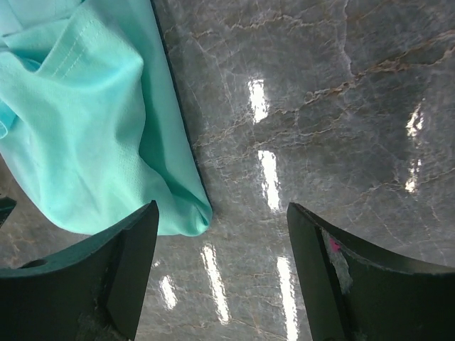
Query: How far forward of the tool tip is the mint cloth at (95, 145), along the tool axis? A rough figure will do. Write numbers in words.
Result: Six centimetres
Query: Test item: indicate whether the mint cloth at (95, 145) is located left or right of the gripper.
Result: Left
